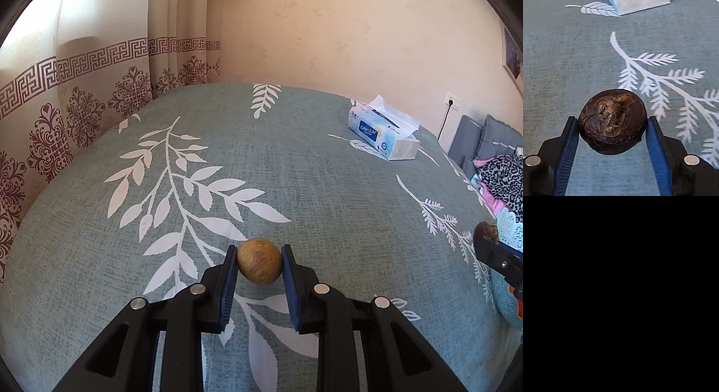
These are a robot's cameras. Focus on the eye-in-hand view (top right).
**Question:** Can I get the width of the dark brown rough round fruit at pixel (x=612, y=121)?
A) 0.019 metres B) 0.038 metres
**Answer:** B) 0.038 metres

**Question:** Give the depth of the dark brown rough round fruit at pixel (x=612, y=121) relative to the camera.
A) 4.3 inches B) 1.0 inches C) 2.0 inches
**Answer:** A) 4.3 inches

